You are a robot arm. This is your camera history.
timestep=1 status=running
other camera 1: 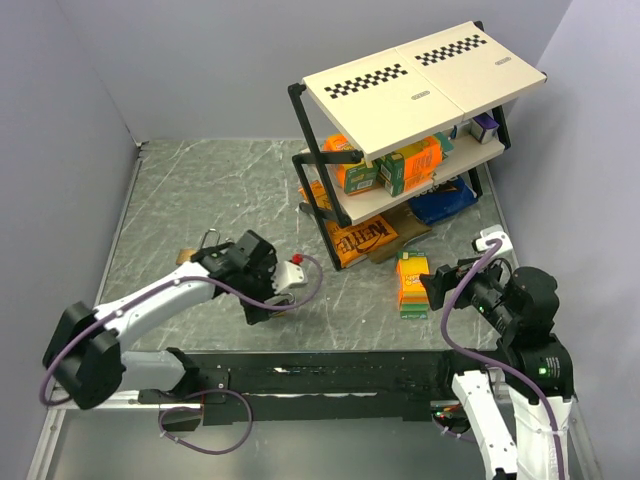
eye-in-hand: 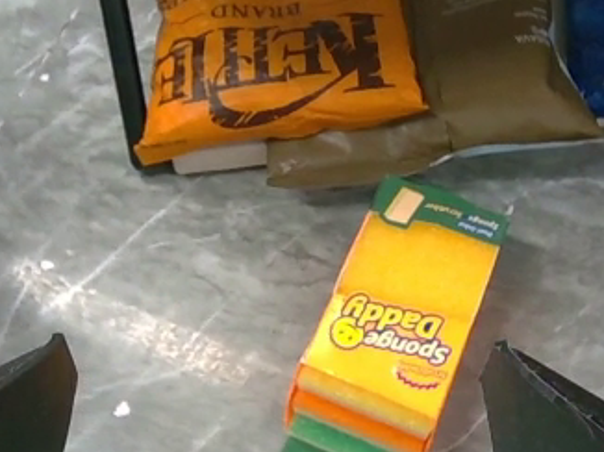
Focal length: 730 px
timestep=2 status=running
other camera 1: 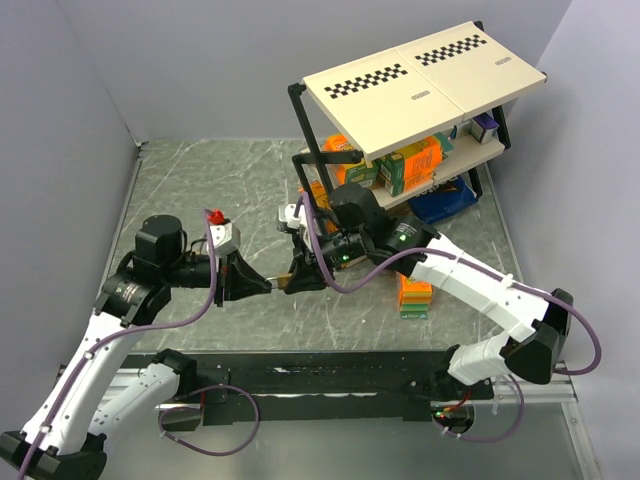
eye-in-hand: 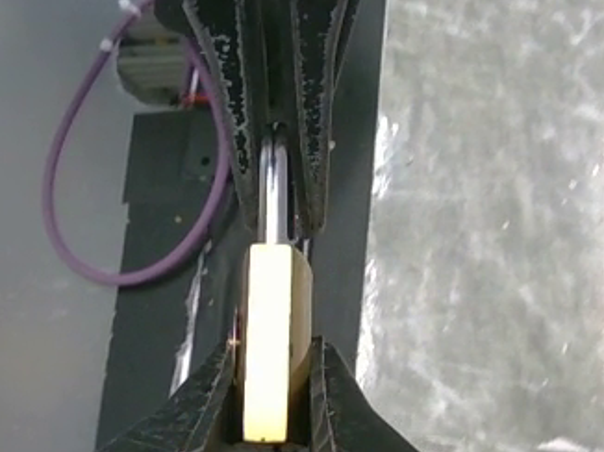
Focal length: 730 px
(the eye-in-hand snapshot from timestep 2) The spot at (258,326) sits 11 centimeters from the camera.
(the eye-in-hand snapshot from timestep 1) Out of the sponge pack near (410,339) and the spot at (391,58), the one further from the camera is the spot at (391,58).
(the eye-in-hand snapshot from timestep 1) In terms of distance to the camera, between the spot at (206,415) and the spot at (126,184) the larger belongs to the spot at (126,184).
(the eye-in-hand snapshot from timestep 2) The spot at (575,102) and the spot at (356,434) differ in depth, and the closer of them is the spot at (356,434).
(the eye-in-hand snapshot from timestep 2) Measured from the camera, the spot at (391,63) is 48 centimeters away.
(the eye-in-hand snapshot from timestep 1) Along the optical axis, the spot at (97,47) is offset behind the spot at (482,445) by 13 centimeters.
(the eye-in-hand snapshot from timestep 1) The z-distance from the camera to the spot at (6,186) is 48 centimeters.
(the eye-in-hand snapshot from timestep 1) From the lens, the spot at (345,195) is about 47 centimeters away.
